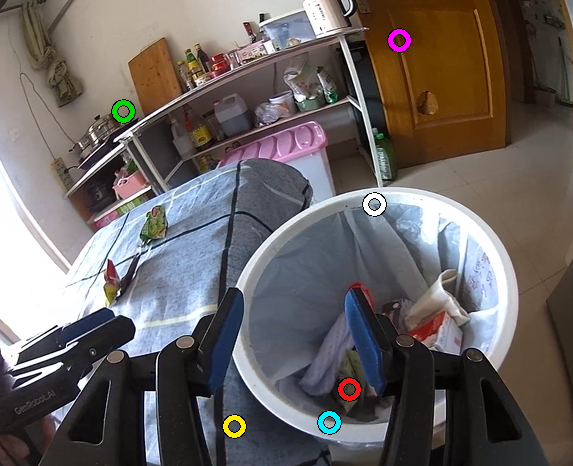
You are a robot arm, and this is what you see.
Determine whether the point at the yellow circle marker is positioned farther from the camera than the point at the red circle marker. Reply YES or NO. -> NO
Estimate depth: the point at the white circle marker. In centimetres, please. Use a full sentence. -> Measured from the camera, the point at the white circle marker is 26.6 cm away.
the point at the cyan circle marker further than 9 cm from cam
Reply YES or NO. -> YES
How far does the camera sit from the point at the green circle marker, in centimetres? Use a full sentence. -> From where the picture was taken, the point at the green circle marker is about 122.0 cm away.
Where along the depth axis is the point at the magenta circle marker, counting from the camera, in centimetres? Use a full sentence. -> The point at the magenta circle marker has a depth from the camera of 74.0 cm.
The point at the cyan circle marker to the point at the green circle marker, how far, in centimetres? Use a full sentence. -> The distance separating the point at the cyan circle marker and the point at the green circle marker is roughly 181.8 cm.
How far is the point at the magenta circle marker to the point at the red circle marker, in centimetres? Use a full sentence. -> A string stretched from the point at the magenta circle marker to the point at the red circle marker would measure 120.8 cm.
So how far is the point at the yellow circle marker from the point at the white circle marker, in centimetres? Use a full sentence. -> Between the point at the yellow circle marker and the point at the white circle marker, the distance is 25.7 cm.
